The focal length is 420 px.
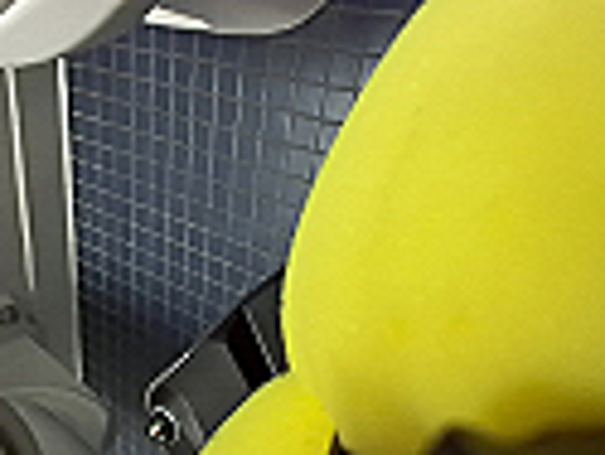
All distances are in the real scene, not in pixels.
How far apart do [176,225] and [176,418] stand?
432 millimetres

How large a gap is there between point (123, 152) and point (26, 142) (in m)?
0.213

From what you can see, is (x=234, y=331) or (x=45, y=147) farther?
(x=45, y=147)

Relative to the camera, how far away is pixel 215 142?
799 millimetres

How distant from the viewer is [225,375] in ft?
1.711

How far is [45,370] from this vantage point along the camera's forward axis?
945 mm

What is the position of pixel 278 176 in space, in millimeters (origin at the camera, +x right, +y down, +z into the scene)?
(-41, -90, 750)

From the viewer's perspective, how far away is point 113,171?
96.0cm

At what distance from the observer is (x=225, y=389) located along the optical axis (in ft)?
1.728

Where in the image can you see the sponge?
(510, 205)

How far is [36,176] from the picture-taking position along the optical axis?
98.2cm

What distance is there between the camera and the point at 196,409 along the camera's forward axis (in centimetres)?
56.5

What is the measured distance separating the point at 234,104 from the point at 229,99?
1.3 centimetres

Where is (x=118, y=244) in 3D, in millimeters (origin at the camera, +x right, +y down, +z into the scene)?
(-431, 40, 1016)

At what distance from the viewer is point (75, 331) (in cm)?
119.3

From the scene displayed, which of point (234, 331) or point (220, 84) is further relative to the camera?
point (220, 84)

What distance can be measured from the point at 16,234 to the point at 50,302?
0.691 feet

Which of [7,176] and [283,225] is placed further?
[7,176]
